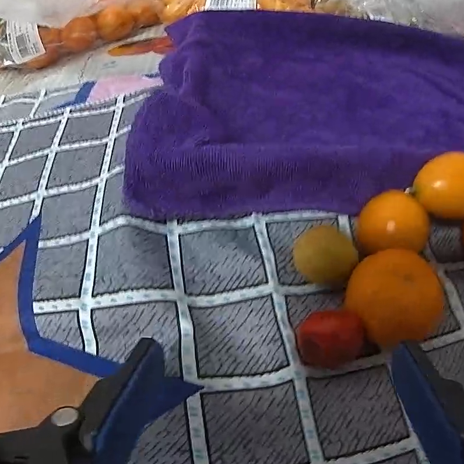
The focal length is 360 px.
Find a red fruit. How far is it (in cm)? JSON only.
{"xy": [329, 337], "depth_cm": 12.6}
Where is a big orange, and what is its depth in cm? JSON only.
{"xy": [393, 296], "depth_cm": 12.9}
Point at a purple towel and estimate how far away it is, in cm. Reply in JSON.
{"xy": [343, 113], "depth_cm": 23.1}
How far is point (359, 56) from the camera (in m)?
0.293
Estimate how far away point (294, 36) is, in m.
0.277
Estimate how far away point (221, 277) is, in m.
0.154
